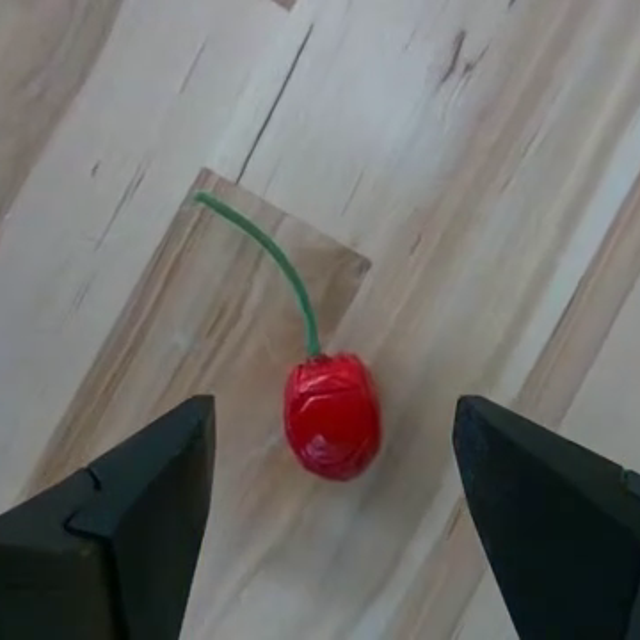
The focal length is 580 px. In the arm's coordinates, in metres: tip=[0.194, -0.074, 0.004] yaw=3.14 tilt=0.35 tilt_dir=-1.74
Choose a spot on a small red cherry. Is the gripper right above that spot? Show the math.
Small red cherry: pixel (331, 409)
Spot straight below the gripper: (340, 417)
Offset right in the picture ≈ -0.002 m
Offset up in the picture ≈ 0.002 m
Picture right, in the arm's axes = (cos(yaw), sin(yaw)) = (cos(3.14), sin(3.14)) = (-1.000, 0.002)
Picture up, in the arm's axes = (-sin(yaw), cos(yaw)) = (-0.002, -1.000)
Move = offset right × picture right + offset up × picture up = -0.002 × (-1.000, 0.002) + 0.002 × (-0.002, -1.000) = (0.002, -0.002) m
Target = tip + move = (0.194, -0.074) + (0.002, -0.002) = (0.196, -0.076) m
Distance to move = √(0.002² + (-0.002)²) = 0.003 m
Lined up (within 0.02 m)? 0.003 < 0.02, so yes
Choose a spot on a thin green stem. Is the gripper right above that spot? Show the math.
Thin green stem: pixel (205, 198)
Spot straight below the gripper: (340, 417)
Offset right in the picture ≈ -0.029 m
Offset up in the picture ≈ 0.048 m
Picture right, in the arm's axes = (cos(yaw), sin(yaw)) = (cos(3.14), sin(3.14)) = (-1.000, 0.002)
Picture up, in the arm's axes = (-sin(yaw), cos(yaw)) = (-0.002, -1.000)
Move = offset right × picture right + offset up × picture up = -0.029 × (-1.000, 0.002) + 0.048 × (-0.002, -1.000) = (0.029, -0.048) m
Target = tip + move = (0.194, -0.074) + (0.029, -0.048) = (0.223, -0.122) m
Distance to move = √(0.029² + (-0.048)²) = 0.056 m
Lined up (within 0.02 m)? 0.056 ≥ 0.02, so no
